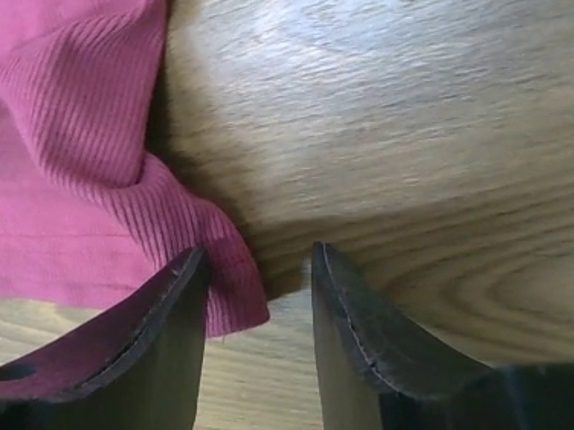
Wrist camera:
The spot at pixel 545,189 is how far from the camera? Answer: approximately 118 millimetres
How much distance separates the camera from the spot at pixel 298,319? Answer: approximately 162 millimetres
Can you tell how far the spot at pixel 226,246 is from the camera? Answer: approximately 154 millimetres
Need depth of the spot at pixel 368,55 from the camera. Answer: approximately 127 millimetres
What's the depth to the spot at pixel 277,127? Answer: approximately 145 millimetres
Compute the depth of the spot at pixel 174,224 in camera coordinates. Answer: approximately 152 millimetres
What's the depth of the spot at pixel 445,284 in this frame? Answer: approximately 137 millimetres
Taking depth into account, what's the distance between the spot at pixel 545,189 and the spot at pixel 368,55? Answer: approximately 45 millimetres
